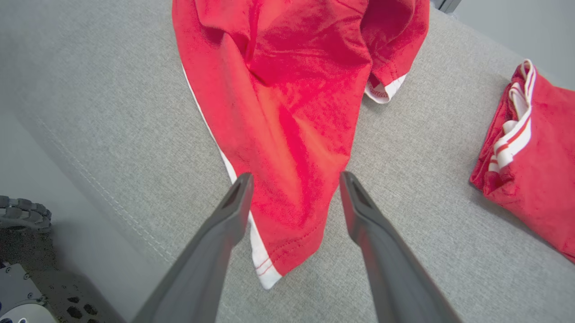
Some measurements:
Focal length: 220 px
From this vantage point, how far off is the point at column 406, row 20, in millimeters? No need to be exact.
I'd estimate 157 mm.
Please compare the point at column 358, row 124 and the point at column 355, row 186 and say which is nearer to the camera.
the point at column 355, row 186
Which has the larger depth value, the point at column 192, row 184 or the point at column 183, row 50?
The point at column 183, row 50, I'd say.
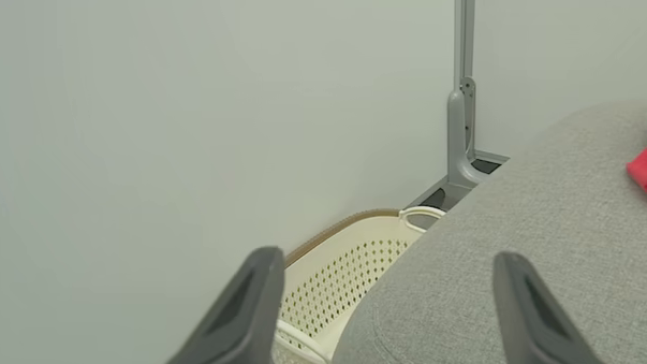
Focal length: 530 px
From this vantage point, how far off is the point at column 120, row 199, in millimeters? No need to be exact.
I'd estimate 537 mm.
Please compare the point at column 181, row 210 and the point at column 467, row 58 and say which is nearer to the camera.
the point at column 181, row 210
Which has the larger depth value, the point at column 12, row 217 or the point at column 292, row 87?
The point at column 292, row 87, I'd say.
